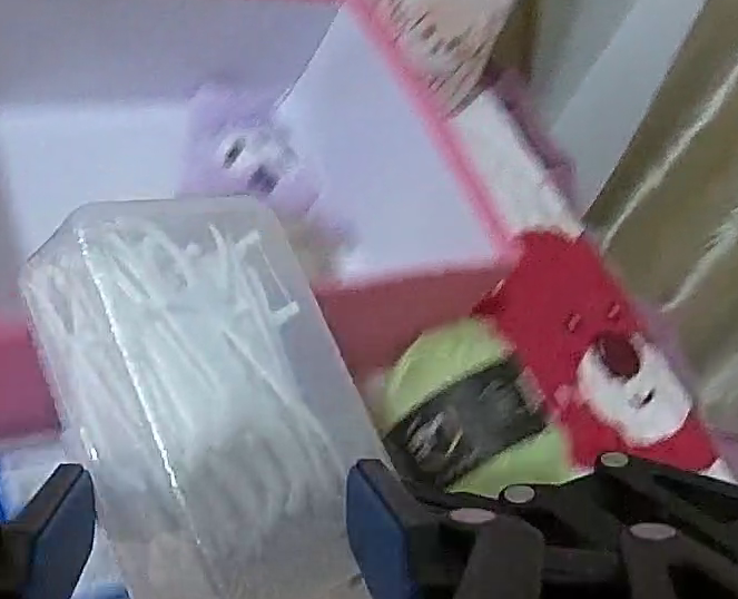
Q1. What's the camera's distance to point 488,244?
A1. 41.6 cm

Q2. What's the camera's distance to point 350,167?
A2. 49.9 cm

Q3. What's the camera's distance to point 425,469?
A3. 39.2 cm

